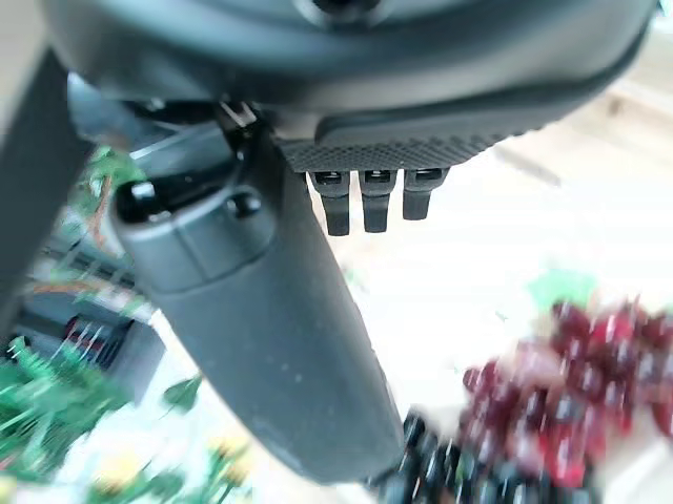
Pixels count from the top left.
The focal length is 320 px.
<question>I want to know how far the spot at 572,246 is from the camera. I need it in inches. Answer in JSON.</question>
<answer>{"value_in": 10.2}</answer>
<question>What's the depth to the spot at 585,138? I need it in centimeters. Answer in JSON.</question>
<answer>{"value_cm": 25.7}</answer>
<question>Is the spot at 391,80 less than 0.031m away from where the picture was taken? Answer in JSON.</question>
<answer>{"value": false}</answer>
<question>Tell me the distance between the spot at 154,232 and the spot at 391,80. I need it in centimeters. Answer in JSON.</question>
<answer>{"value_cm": 4.2}</answer>
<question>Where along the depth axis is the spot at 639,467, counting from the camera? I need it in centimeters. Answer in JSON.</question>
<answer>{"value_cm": 20.4}</answer>
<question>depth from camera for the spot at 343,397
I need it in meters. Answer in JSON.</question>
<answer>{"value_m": 0.078}</answer>
